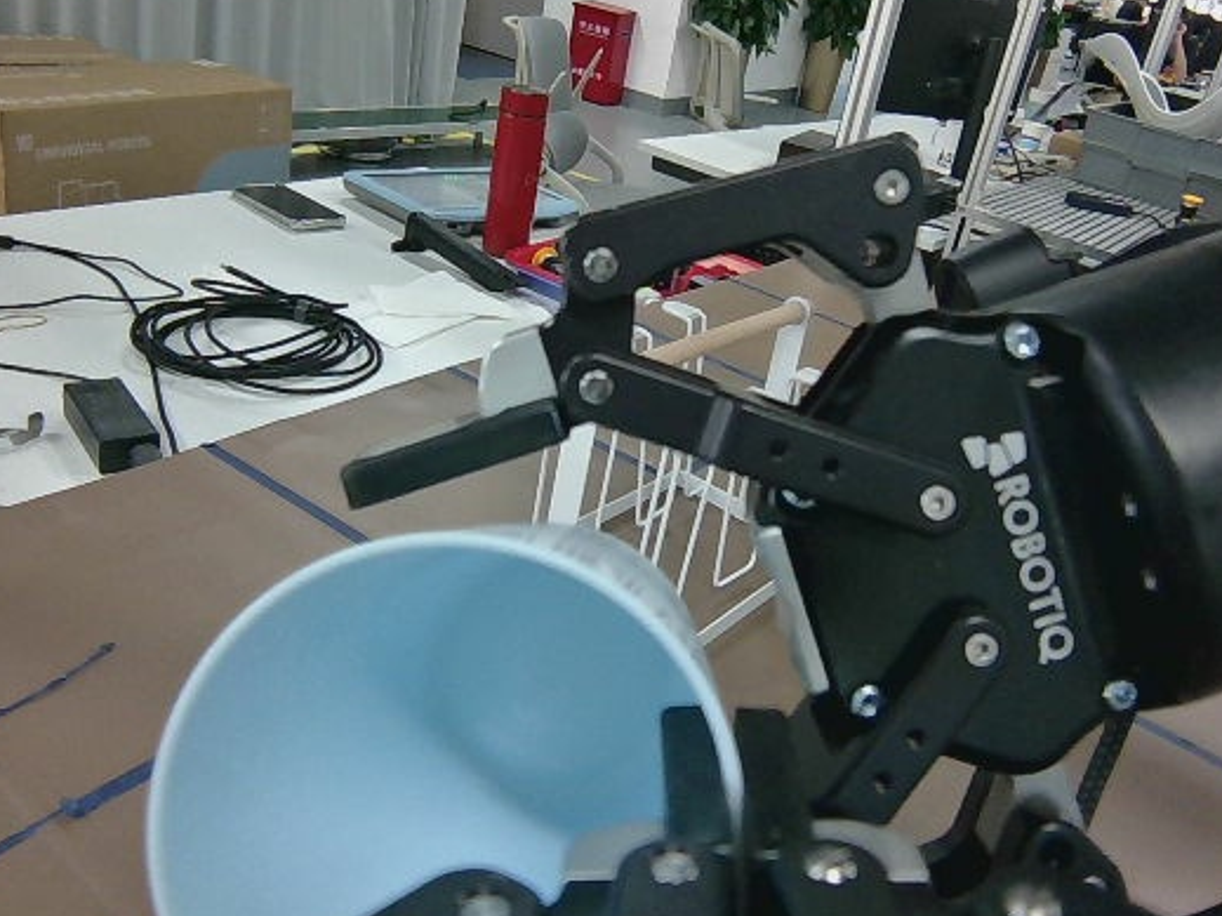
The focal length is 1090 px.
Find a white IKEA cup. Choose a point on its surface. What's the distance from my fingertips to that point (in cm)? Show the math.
Where the fingertips would meet: pixel (740, 774), depth ~ 16.0 cm
White IKEA cup: pixel (439, 702), depth ~ 20.2 cm
Ahead = object depth - fingertip depth = 20.2 - 16.0 = 4.2 cm
Right of the fingertips ~ -5.3 cm
Down from the fingertips ~ 0.2 cm
Total distance = sqrt(ahead**2 + right**2 + down**2) = sqrt(4.2**2 + (-5.3)**2 + 0.2**2) = 6.8 cm
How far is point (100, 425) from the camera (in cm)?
84.2
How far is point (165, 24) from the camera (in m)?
3.710
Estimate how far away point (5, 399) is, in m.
0.904
